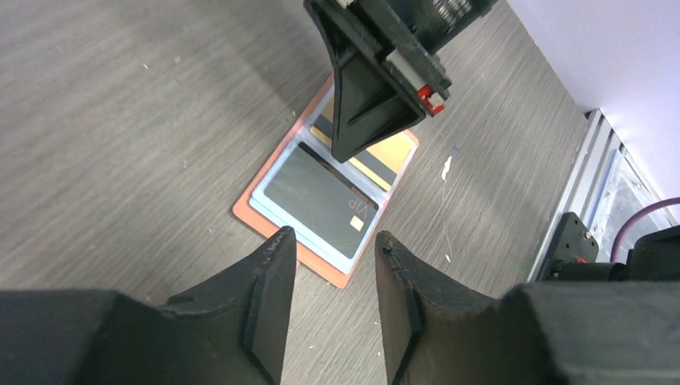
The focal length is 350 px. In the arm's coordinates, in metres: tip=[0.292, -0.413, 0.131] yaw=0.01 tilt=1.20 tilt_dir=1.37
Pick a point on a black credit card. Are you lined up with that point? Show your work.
Black credit card: pixel (310, 190)
Going straight down, the gripper lands at: (261, 257)
Offset right in the picture ≈ 0.036 m
Offset up in the picture ≈ 0.054 m
Picture right, in the arm's axes = (cos(yaw), sin(yaw)) = (cos(0.01), sin(0.01)) = (1.000, 0.010)
Picture up, in the arm's axes = (-sin(yaw), cos(yaw)) = (-0.010, 1.000)
Move = offset right · picture right + offset up · picture up = 0.036 · (1.000, 0.010) + 0.054 · (-0.010, 1.000) = (0.035, 0.054) m
Goal = tip + move = (0.292, -0.413) + (0.035, 0.054) = (0.327, -0.359) m
Distance to move = √(0.035² + 0.054²) = 0.064 m
Lined up (within 0.02 m)? 0.064 ≥ 0.02, so no
